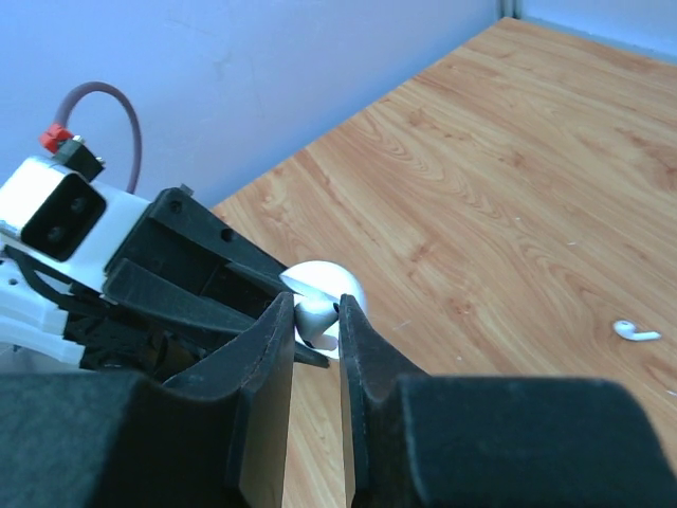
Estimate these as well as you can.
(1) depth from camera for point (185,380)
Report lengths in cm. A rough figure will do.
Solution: 7
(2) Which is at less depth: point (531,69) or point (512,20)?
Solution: point (531,69)
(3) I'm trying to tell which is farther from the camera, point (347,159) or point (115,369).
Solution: point (347,159)
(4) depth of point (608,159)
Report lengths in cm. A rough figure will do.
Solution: 48
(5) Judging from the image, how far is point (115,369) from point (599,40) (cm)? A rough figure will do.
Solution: 79
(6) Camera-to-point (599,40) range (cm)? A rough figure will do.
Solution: 63
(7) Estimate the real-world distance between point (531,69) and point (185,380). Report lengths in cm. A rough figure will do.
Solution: 71
